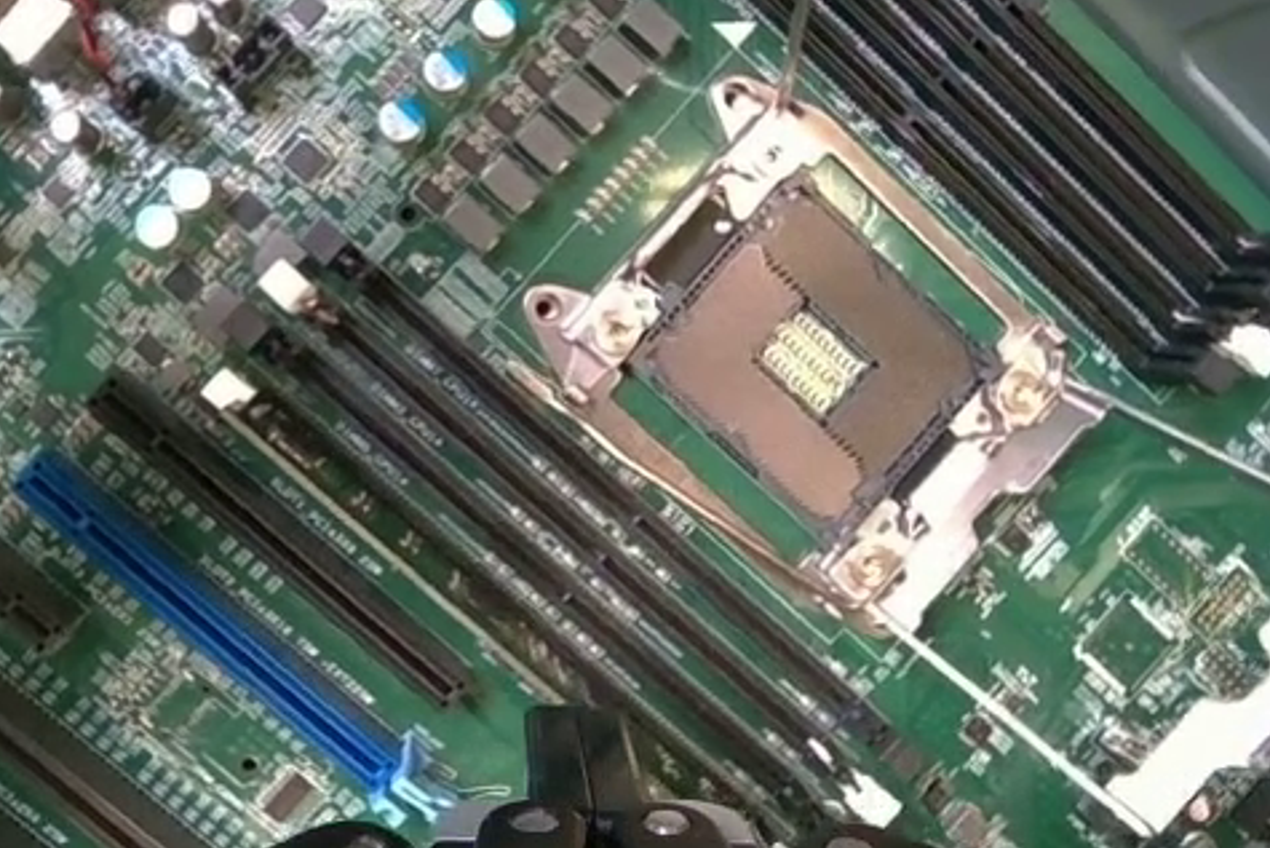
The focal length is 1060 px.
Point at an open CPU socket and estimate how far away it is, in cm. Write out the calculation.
Location: (808, 359)
Edge pixels: (656, 227), (980, 511)
Apparent size = √((980 − 656)² + (511 − 227)²) = 431 px
Physical size ≈ 8.6 cm
Depth = focal length × physical size ÷ apparent size = 1060 × 8.6 ÷ 431 = 21.2 cm
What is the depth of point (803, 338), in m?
0.213
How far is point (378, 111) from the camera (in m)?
0.206
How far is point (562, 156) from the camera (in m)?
0.203
